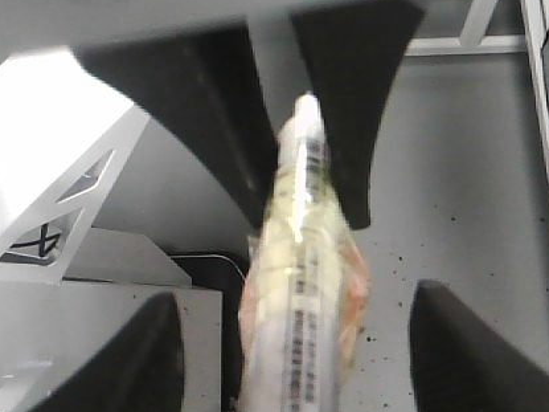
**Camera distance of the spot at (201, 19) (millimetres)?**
That's 81 millimetres.

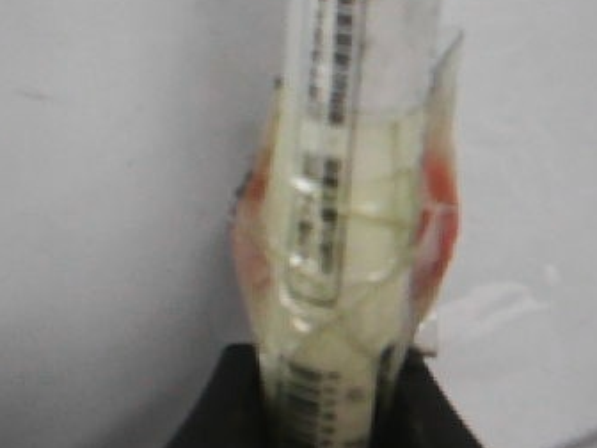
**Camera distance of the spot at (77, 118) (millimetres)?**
That's 119 millimetres.

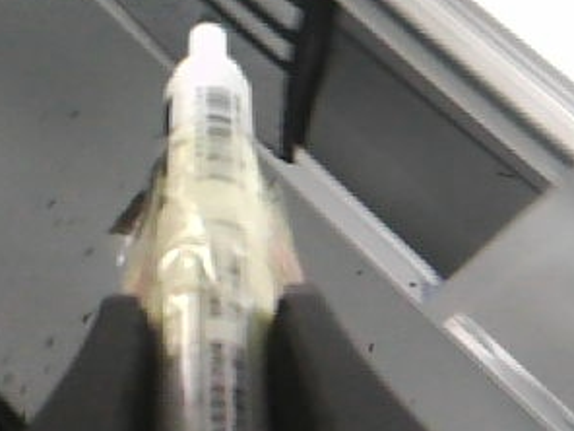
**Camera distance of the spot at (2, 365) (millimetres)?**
That's 1087 millimetres.

